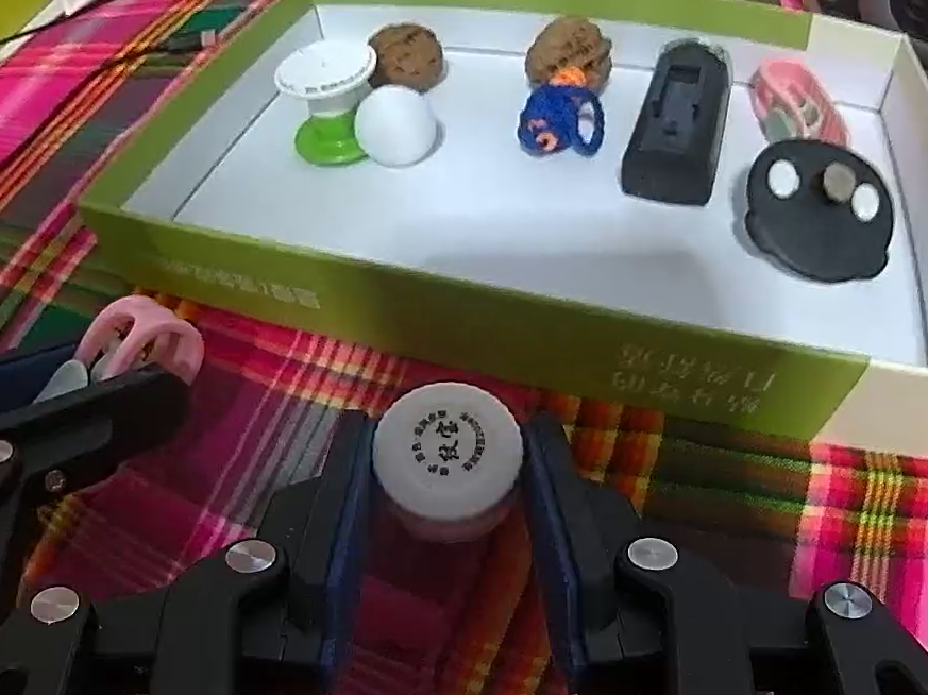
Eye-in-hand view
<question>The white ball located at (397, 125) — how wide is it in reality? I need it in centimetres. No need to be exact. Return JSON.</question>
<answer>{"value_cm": 3}</answer>
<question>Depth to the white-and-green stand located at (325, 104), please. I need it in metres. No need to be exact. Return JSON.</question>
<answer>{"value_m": 0.20}</answer>
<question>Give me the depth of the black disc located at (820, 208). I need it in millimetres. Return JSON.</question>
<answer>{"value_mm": 153}</answer>
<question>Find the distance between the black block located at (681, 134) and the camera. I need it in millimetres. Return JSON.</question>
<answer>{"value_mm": 177}</answer>
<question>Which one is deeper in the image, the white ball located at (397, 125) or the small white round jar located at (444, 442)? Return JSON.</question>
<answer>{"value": "white ball"}</answer>
